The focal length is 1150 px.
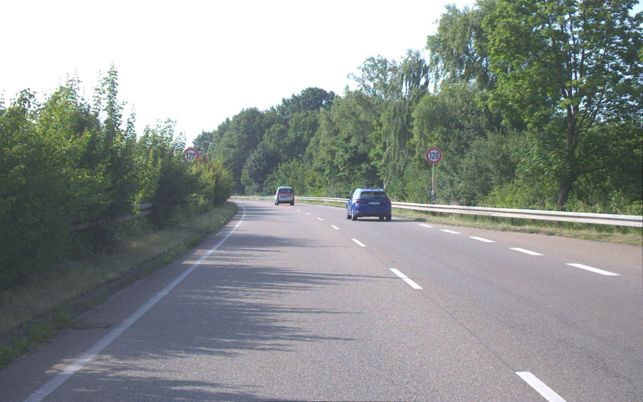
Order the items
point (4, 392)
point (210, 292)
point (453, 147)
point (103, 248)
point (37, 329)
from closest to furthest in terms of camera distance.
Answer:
point (4, 392), point (37, 329), point (210, 292), point (103, 248), point (453, 147)

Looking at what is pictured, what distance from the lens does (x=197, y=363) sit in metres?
9.97

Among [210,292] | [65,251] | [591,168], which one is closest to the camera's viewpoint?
[65,251]

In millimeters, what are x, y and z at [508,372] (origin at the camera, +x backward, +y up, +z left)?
(-9633, -1462, -1586)

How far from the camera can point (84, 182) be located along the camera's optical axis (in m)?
17.3

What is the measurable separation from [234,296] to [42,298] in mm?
3409

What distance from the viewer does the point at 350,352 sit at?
10.6m

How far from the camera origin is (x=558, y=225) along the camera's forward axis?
38.2 m

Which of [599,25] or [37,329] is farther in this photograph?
[599,25]

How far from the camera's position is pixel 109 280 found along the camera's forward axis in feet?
52.5

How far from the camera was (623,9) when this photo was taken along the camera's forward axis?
37946 mm

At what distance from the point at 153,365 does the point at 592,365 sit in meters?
3.81

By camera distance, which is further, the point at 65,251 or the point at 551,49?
the point at 551,49

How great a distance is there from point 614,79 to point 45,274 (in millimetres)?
27088

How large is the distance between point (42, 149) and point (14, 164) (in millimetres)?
1435

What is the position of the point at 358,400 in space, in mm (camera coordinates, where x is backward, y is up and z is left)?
(-8312, -1461, -282)

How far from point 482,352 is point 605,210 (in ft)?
102

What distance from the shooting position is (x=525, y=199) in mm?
44237

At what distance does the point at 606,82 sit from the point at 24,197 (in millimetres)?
27257

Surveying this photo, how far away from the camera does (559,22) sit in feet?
133

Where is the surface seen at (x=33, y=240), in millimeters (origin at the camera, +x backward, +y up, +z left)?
(-13206, -499, 3288)

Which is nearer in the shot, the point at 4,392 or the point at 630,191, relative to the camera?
the point at 4,392

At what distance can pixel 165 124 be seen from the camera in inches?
1222
